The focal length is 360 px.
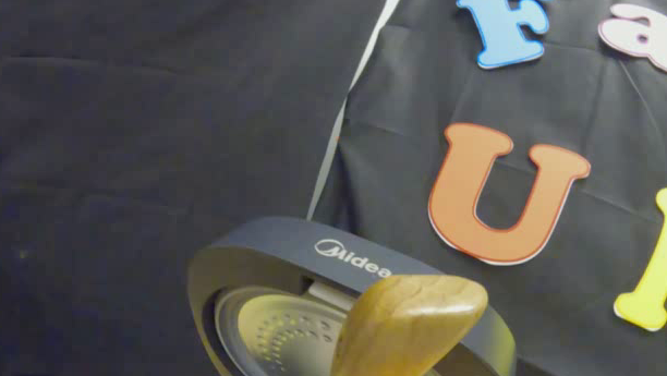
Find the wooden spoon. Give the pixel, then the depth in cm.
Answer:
[405, 337], 7.7 cm

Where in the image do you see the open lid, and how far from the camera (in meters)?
(307, 277), 0.152 meters

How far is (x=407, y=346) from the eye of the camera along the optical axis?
3.07 inches

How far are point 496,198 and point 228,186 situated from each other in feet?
2.02

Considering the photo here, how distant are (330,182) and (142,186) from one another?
526 millimetres

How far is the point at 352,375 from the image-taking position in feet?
0.28

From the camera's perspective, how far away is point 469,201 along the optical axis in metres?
0.70

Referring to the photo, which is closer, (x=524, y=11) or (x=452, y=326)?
(x=452, y=326)

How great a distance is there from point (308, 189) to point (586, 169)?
0.65 m

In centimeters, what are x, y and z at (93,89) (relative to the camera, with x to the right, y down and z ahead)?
(-64.5, -34.4, 75.8)

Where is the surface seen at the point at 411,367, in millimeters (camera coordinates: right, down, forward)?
(21, 53, 80)

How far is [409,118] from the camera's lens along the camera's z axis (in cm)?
85.3

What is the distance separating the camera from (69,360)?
747 millimetres

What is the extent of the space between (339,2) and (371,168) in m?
0.53

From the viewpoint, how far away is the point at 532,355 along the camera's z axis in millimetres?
517

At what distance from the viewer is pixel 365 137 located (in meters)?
0.91

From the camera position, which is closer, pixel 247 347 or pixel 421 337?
pixel 421 337

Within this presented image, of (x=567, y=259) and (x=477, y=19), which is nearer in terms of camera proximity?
(x=567, y=259)

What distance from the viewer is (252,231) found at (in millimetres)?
178
